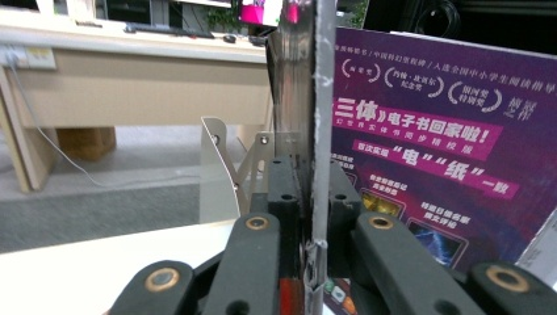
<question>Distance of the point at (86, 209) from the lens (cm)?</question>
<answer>Relative to the camera, the point at (86, 209) sits at a depth of 130.1 cm.</answer>
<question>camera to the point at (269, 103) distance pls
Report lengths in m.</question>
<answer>Measured from the camera, the point at (269, 103) is 1.624 m away.</answer>
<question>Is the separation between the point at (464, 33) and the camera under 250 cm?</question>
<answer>yes</answer>
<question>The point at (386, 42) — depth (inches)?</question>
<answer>The distance from the camera to the point at (386, 42) is 7.8 in.</answer>
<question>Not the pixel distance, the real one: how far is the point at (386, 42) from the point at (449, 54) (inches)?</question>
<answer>From the point at (386, 42) to the point at (449, 54) it is 1.6 in.</answer>
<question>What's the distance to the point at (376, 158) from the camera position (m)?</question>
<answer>Seen from the camera, the point at (376, 158) lies at a depth of 0.236 m.</answer>
